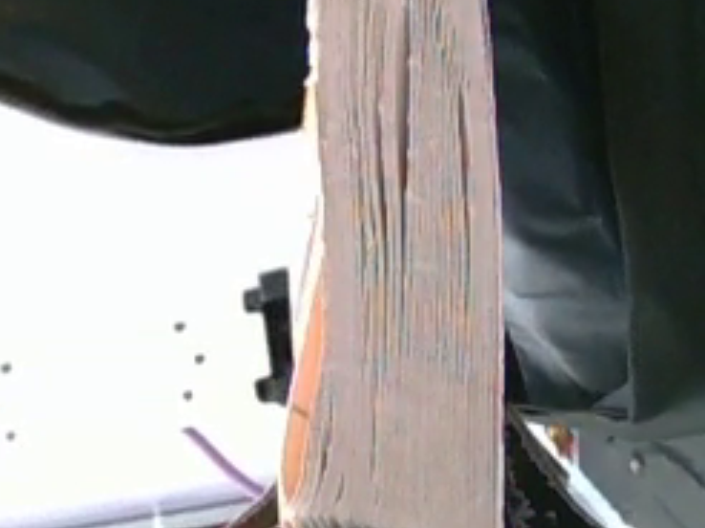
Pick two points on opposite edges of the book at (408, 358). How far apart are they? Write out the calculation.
True size ≈ 1.8 cm
Opposite edges: (295, 359), (501, 358)
Apparent size = √((501 - 295)² + (359 - 358)²) = 206 px
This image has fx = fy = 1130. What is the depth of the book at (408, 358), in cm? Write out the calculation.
Distance from the camera = focal length · true size / apparent size = 1130 · 1.8 / 206 = 9.9 cm
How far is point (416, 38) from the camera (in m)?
0.109
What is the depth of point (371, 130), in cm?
10.4
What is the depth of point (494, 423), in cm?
9.7
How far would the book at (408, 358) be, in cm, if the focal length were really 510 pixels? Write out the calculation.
Distance from the camera = focal length · true size / apparent size = 510 · 1.8 / 206 = 4.5 cm
